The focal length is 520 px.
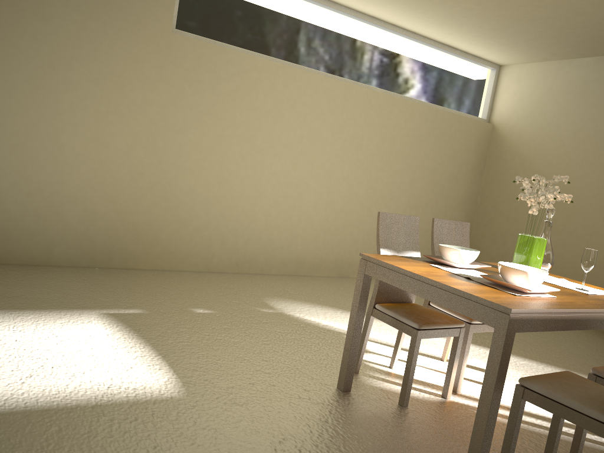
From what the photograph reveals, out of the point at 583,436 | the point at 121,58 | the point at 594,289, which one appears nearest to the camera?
the point at 583,436

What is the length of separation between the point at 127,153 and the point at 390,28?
3.33 meters

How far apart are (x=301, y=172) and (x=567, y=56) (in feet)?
11.3

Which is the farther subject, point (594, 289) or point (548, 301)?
point (594, 289)

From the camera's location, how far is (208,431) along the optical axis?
7.52 ft

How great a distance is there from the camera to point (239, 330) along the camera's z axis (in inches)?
146

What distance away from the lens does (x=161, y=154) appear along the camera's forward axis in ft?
15.9

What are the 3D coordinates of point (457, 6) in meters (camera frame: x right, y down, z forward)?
(1.51, -2.15, 5.09)

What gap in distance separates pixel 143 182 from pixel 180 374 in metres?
2.47

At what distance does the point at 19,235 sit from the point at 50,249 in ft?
0.88

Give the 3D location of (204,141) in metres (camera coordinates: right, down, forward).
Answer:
(-0.94, -0.82, 5.05)

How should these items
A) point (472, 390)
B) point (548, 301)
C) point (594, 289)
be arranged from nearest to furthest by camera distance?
1. point (548, 301)
2. point (594, 289)
3. point (472, 390)

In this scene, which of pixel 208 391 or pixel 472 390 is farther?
pixel 472 390

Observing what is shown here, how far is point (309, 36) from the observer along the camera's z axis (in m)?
5.55

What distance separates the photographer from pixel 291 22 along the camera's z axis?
541cm

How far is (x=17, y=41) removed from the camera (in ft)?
13.5

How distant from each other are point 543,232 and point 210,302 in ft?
8.31

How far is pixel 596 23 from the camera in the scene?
4932mm

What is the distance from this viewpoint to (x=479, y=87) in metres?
6.95

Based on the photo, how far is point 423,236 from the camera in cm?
677

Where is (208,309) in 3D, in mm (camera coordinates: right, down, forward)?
(-726, 648, 4061)

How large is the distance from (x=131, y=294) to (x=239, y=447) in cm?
225

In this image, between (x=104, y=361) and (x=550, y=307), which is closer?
(x=550, y=307)
